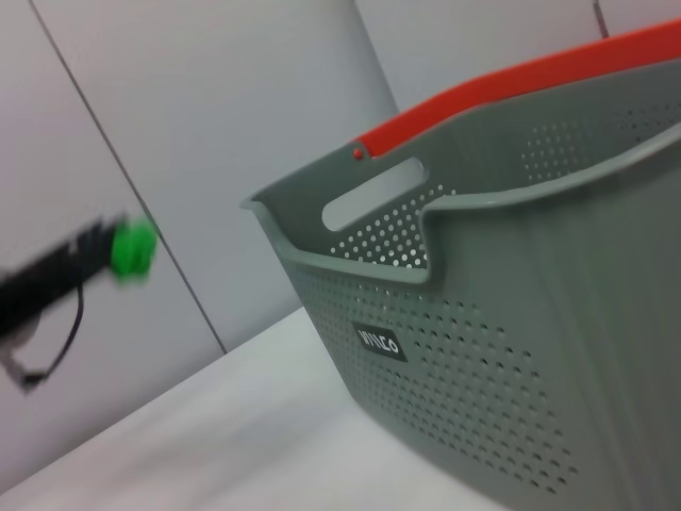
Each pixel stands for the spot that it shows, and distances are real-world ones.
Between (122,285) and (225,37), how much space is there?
316 mm

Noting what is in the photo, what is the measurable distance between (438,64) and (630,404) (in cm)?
53.5

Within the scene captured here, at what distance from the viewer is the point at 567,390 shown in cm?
25.8

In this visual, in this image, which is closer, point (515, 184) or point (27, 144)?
point (515, 184)

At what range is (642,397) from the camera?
243 millimetres

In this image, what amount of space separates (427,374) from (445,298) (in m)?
0.075

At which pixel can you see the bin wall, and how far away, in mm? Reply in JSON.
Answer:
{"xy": [480, 362], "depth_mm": 298}

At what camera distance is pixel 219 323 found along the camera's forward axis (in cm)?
80.9

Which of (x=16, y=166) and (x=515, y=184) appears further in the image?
(x=16, y=166)

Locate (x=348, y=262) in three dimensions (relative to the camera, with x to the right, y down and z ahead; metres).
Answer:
(0.001, 0.003, 0.359)

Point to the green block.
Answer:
[133, 247]

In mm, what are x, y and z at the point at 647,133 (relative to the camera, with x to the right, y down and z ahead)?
(210, -87, 454)

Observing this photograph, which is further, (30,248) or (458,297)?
(30,248)

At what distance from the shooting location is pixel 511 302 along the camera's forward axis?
25.4 cm

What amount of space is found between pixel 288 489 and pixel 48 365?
389mm

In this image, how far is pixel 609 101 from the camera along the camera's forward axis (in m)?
0.472

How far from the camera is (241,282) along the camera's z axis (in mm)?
815

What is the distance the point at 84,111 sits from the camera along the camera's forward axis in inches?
28.08

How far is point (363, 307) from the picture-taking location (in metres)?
0.375
